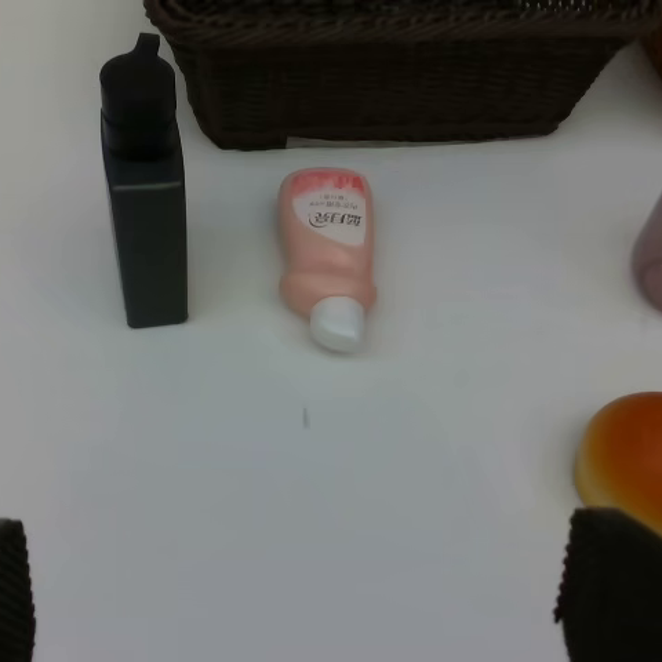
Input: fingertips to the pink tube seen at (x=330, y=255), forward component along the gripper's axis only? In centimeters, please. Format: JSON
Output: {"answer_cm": 32.4}
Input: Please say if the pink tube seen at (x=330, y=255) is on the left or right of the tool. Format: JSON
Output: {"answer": "right"}
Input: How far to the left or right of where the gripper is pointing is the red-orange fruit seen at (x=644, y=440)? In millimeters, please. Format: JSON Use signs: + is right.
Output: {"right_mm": 159}
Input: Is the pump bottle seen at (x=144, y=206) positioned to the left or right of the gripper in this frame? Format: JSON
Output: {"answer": "left"}
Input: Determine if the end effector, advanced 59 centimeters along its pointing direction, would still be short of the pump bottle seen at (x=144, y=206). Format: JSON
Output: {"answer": false}
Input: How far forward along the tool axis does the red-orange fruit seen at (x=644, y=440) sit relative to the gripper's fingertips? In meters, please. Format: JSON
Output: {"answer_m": 0.216}
